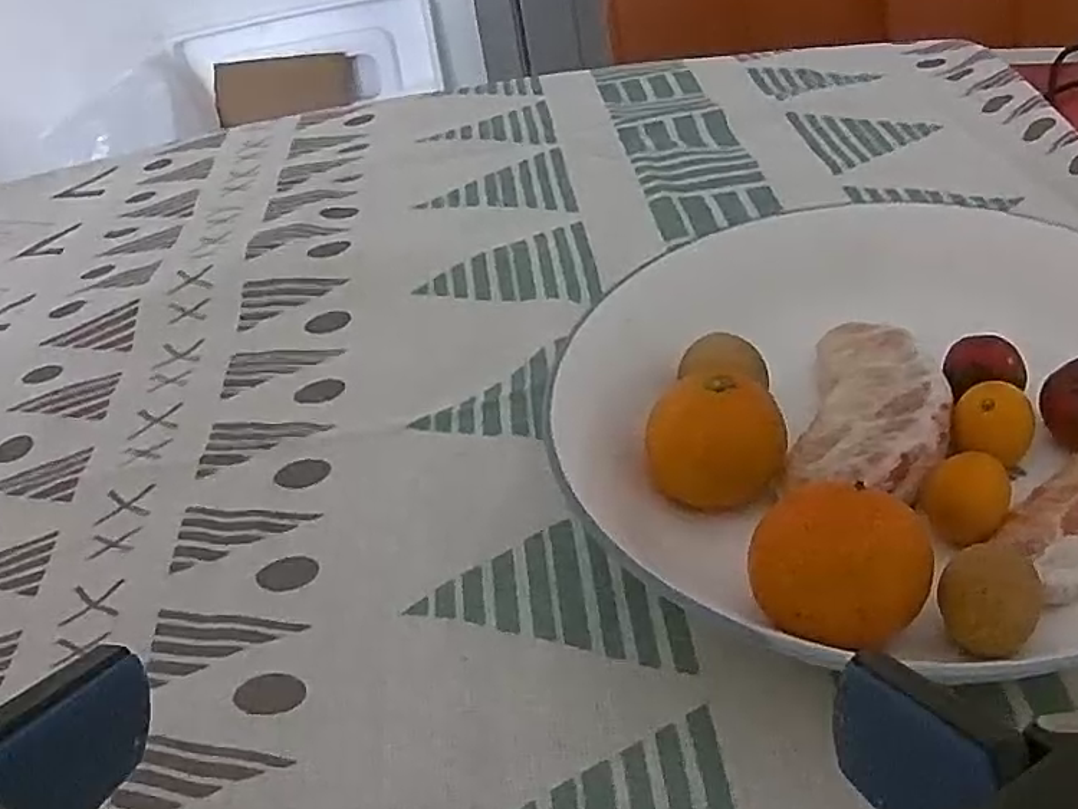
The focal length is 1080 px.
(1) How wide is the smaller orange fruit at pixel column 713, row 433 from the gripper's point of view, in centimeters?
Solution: It's about 3.8cm across.
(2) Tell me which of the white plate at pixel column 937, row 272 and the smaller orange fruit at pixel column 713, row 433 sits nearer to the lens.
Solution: The smaller orange fruit is in front.
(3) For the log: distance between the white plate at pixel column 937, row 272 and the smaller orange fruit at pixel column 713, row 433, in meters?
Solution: Close to 0.123m.
